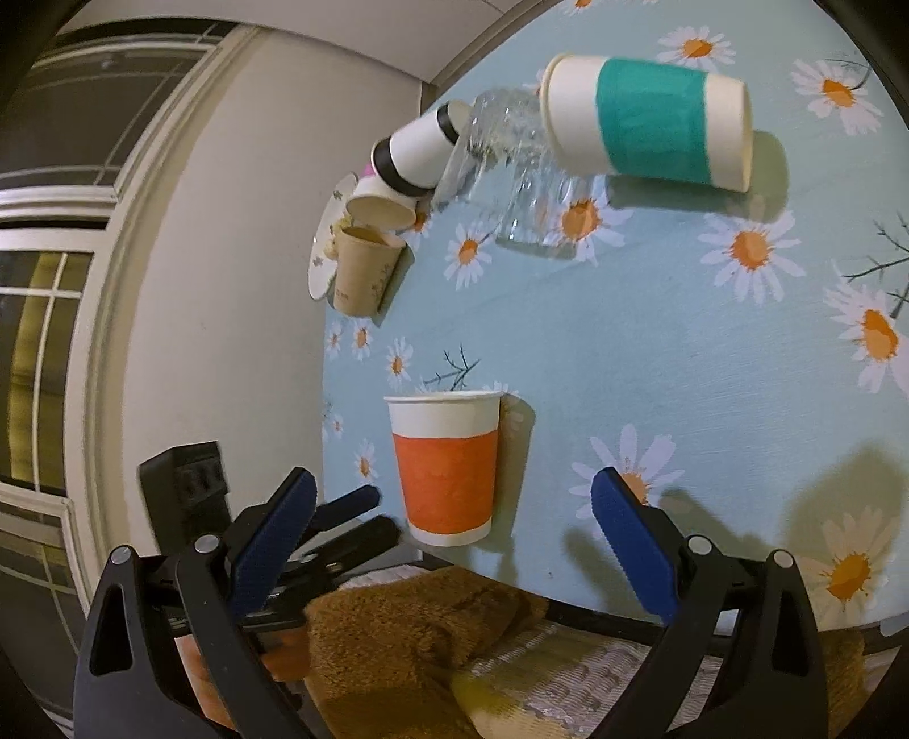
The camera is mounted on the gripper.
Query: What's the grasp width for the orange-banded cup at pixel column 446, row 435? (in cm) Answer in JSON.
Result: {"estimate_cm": 5.8}
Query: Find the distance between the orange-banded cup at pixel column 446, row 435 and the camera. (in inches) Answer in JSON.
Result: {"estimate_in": 7.3}
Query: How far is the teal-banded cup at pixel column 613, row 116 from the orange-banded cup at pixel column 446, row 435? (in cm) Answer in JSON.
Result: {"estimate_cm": 17.6}
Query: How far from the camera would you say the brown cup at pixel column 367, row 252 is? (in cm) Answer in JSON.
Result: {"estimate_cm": 31.7}
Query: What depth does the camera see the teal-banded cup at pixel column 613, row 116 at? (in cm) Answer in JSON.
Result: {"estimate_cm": 10.3}
